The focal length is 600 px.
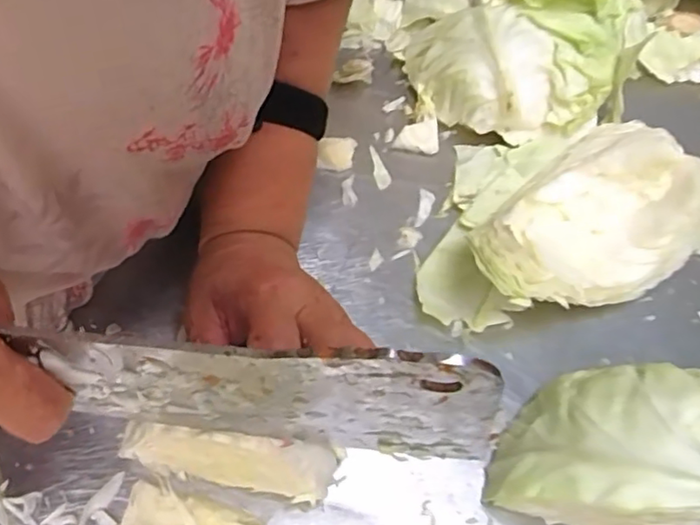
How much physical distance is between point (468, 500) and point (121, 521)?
0.18 meters

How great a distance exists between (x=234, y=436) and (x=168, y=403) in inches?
1.72

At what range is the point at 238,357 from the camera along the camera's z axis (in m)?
0.18

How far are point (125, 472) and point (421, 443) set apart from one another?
0.16m

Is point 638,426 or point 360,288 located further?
point 360,288

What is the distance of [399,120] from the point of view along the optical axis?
1.466 ft

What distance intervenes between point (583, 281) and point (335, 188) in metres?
0.16

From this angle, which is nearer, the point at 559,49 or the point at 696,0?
the point at 559,49

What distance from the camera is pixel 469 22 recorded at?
44.1 centimetres

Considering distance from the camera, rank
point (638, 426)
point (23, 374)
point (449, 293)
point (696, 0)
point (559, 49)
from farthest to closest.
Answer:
point (696, 0)
point (559, 49)
point (449, 293)
point (638, 426)
point (23, 374)

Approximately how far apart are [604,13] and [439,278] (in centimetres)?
21.9

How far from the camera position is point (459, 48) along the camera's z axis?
434 millimetres

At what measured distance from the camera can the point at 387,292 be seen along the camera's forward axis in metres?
0.38

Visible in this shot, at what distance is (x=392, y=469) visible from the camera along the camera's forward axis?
12.95 inches

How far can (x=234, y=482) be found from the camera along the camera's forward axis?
29.6cm

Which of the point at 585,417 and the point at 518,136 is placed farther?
the point at 518,136

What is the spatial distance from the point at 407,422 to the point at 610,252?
223 mm

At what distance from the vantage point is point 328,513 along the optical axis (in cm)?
31.1

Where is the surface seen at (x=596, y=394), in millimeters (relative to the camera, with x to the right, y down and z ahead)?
(120, 67, 322)

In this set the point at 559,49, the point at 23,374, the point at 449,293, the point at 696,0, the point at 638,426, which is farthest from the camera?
the point at 696,0

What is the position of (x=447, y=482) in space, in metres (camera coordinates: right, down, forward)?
(0.050, 0.119, 0.331)

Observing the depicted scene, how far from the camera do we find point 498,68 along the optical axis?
419 mm

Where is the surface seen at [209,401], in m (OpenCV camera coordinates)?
(-0.053, 0.052, 0.217)
